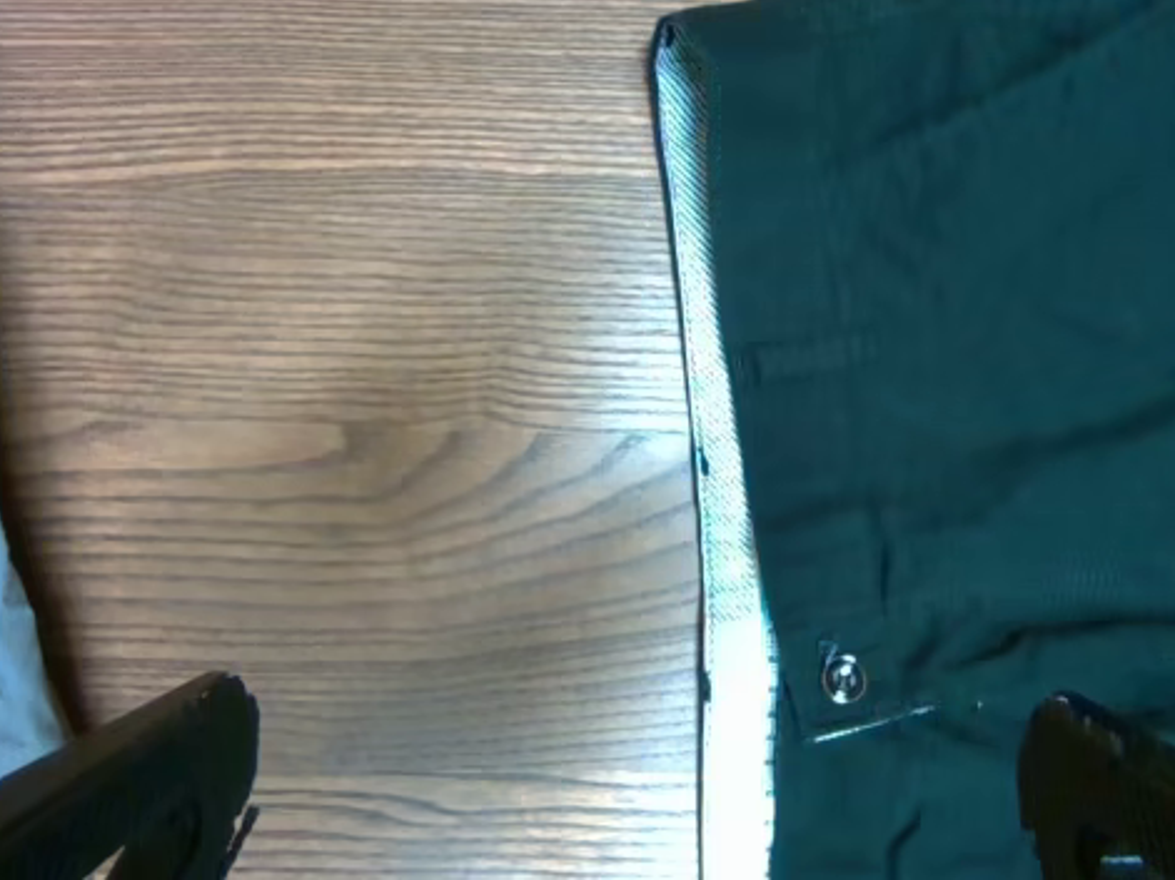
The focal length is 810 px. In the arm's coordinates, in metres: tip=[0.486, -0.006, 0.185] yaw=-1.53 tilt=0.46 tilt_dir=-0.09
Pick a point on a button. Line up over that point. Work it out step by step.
Button: pixel (844, 679)
Going straight down, the gripper lands at: (606, 530)
Offset right in the picture ≈ 0.084 m
Offset up in the picture ≈ -0.051 m
Picture right, in the arm's axes = (cos(yaw), sin(yaw)) = (cos(-1.53), sin(-1.53)) = (0.041, -0.999)
Picture up, in the arm's axes = (-sin(yaw), cos(yaw)) = (0.999, 0.041)
Move = offset right · picture right + offset up · picture up = 0.084 · (0.041, -0.999) + (-0.051) · (0.999, 0.041) = (-0.048, -0.086) m
New position = tip + move = (0.486, -0.006) + (-0.048, -0.086) = (0.438, -0.092) m
Length of the move = √((-0.048)² + (-0.086)²) = 0.098 m
Lined up already (within 0.02 m)? 0.098 ≥ 0.02, so no
